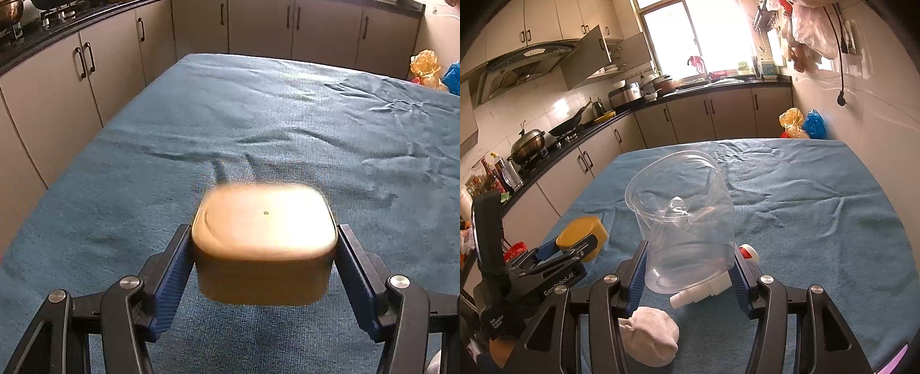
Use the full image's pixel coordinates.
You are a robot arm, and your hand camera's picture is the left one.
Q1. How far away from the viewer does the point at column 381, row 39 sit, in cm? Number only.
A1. 107.5

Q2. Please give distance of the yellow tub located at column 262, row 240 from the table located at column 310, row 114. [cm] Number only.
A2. 22.9

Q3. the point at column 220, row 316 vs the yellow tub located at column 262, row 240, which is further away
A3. point at column 220, row 316

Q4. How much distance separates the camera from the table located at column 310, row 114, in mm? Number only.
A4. 286

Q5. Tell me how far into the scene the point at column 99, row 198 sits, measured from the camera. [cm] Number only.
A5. 20.7

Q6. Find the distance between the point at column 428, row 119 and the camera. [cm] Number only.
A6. 27.7

